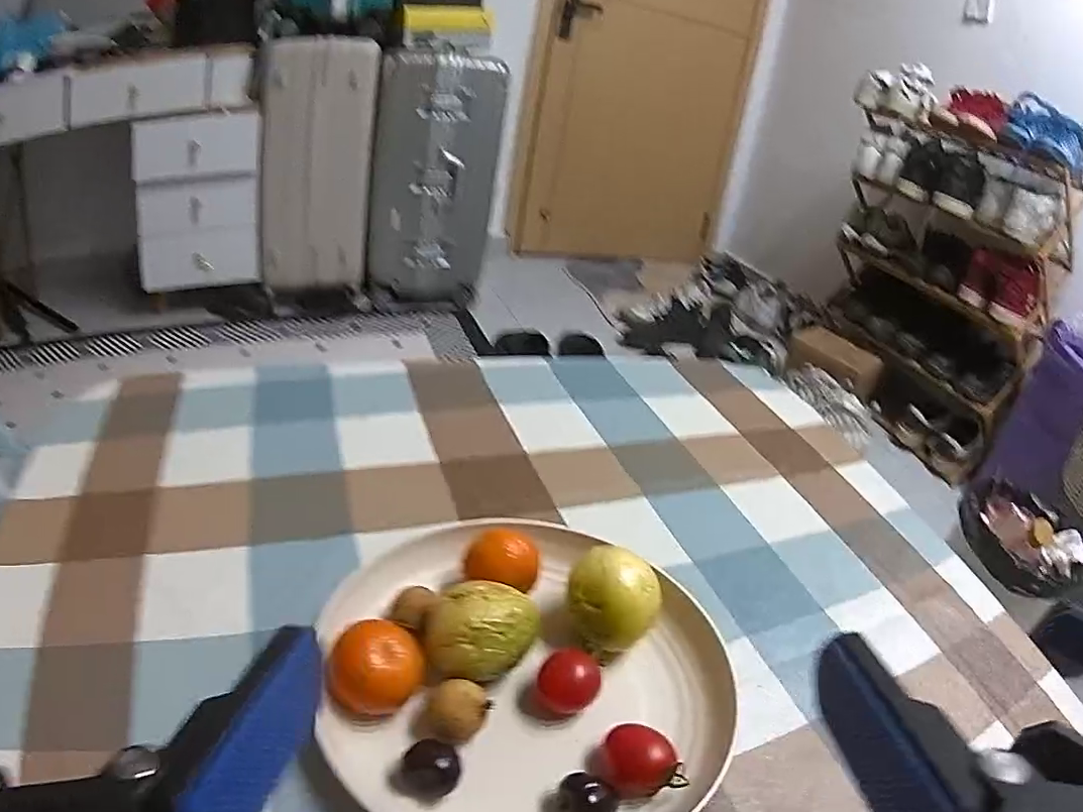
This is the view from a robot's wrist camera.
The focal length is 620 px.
Question: Which is the far one, the round cream plate at <667, 713> or the shoe rack at <960, 249>?
Answer: shoe rack

Question: So which is further, the bumpy green melon at <482, 629> or the tan wooden door at <657, 27>?
Answer: tan wooden door

Question: Find the depth of the bench at <183, 532>. In m, please.
Answer: 0.320

Question: Find the distance between the yellow-green apple at <614, 597> and the camera. In m, please.
Answer: 0.287

Question: Can you measure the tan wooden door at <657, 27> to the yellow-green apple at <614, 597>, in m?
Answer: 2.363

